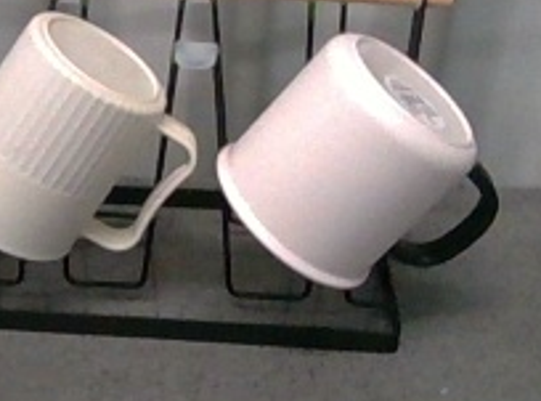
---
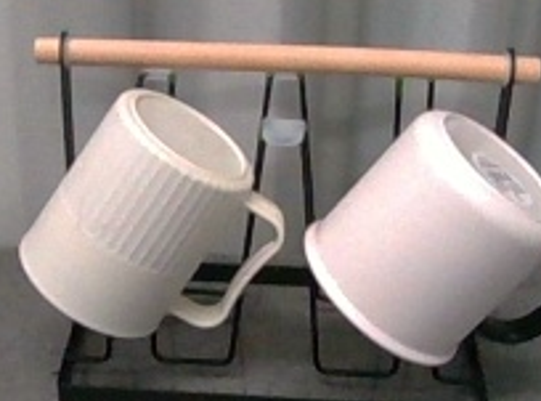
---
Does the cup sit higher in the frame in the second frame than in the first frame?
no
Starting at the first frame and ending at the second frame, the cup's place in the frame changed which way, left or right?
right
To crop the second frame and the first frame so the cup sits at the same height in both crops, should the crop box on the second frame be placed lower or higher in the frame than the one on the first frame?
lower
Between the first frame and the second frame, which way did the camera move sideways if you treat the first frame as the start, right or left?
left
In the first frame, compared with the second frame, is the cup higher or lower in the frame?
higher
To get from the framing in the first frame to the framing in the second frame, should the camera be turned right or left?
left
